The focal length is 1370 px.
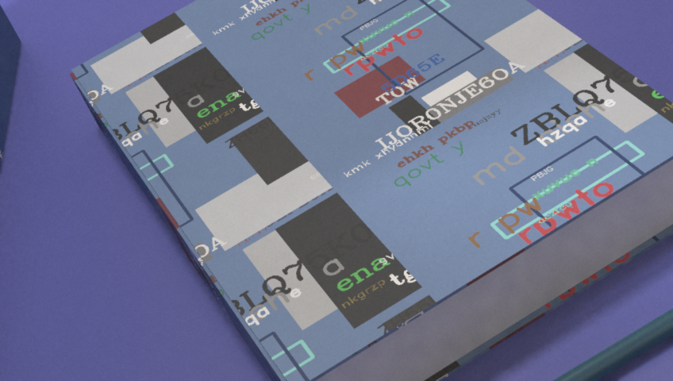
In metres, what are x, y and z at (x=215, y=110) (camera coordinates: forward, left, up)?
(0.395, 0.035, 0.023)

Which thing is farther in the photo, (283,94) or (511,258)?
(283,94)

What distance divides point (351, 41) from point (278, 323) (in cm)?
10.8

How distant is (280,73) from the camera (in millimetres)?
398

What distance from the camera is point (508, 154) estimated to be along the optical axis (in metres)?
0.342

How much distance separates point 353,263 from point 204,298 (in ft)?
0.197

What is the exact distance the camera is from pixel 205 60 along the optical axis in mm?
416

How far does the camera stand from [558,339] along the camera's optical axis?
0.324 metres

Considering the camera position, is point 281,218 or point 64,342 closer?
point 281,218

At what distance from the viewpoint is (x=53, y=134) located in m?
0.456

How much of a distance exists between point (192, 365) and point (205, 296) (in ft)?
0.080

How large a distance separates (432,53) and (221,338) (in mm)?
99

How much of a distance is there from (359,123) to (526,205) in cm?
6.2

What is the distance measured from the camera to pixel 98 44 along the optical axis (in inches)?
19.26

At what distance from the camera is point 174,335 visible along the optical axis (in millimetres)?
366

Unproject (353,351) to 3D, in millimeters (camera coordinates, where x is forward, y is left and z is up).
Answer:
(309, -4, -36)

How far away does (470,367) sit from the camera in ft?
1.071

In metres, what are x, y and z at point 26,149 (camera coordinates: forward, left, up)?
(0.454, 0.103, 0.014)

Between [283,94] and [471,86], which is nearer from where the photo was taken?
[471,86]

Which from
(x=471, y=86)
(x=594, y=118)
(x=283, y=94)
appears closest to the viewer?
(x=594, y=118)

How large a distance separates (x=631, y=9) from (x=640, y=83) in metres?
0.070

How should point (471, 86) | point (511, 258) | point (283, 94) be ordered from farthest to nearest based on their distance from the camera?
point (283, 94) > point (471, 86) > point (511, 258)

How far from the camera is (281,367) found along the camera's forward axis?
0.312m
